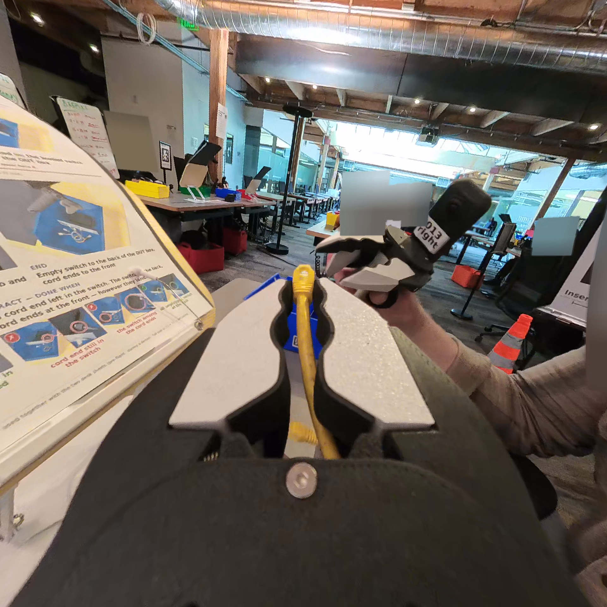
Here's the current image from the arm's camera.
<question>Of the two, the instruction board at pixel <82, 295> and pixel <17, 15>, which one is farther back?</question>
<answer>pixel <17, 15></answer>
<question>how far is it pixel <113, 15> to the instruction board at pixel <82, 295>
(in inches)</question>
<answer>311</answer>
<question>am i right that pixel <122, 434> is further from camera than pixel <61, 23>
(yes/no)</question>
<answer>no</answer>
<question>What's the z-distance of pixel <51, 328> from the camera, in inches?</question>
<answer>8</answer>
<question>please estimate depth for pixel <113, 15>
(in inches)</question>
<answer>190</answer>
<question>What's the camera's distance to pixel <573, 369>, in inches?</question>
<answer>14</answer>
